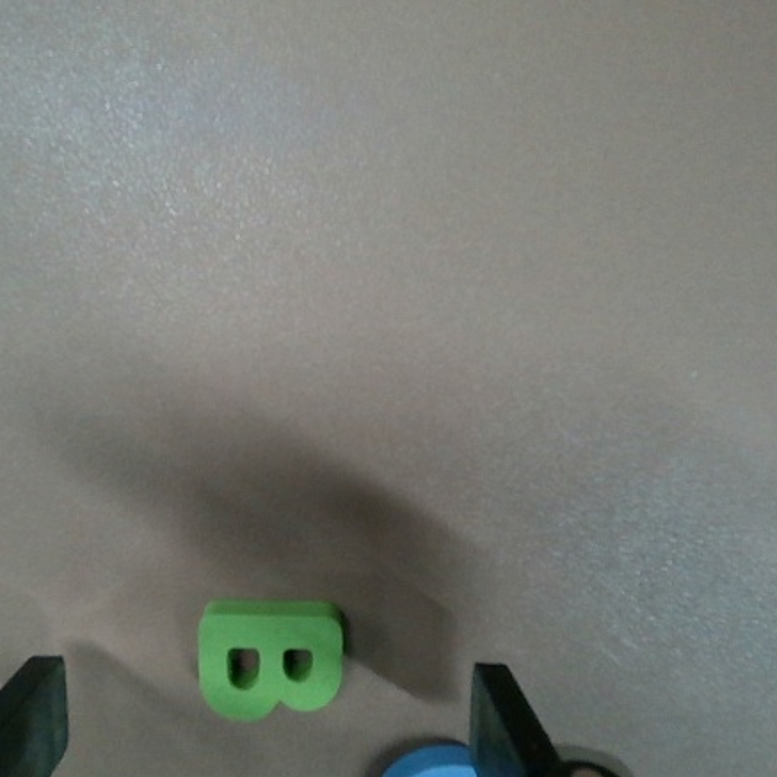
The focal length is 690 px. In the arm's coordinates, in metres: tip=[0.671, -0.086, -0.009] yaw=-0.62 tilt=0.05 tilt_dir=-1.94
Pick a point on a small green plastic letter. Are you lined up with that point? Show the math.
Small green plastic letter: pixel (265, 653)
Spot straight below the gripper: (269, 694)
Offset right in the image ≈ 0.000 m
Offset up in the image ≈ 0.017 m
Image right, in the arm's axes = (cos(yaw), sin(yaw)) = (cos(-0.62), sin(-0.62)) = (0.814, -0.581)
Image up, in the arm's axes = (-sin(yaw), cos(yaw)) = (0.581, 0.814)
Move = offset right × image right + offset up × image up = 0.000 × (0.814, -0.581) + 0.017 × (0.581, 0.814) = (0.010, 0.014) m
Target = tip + move = (0.671, -0.086) + (0.010, 0.014) = (0.681, -0.072) m
Distance to move = √(0.010² + 0.014²) = 0.017 m
Lined up (within 0.02 m)? 0.017 < 0.02, so yes
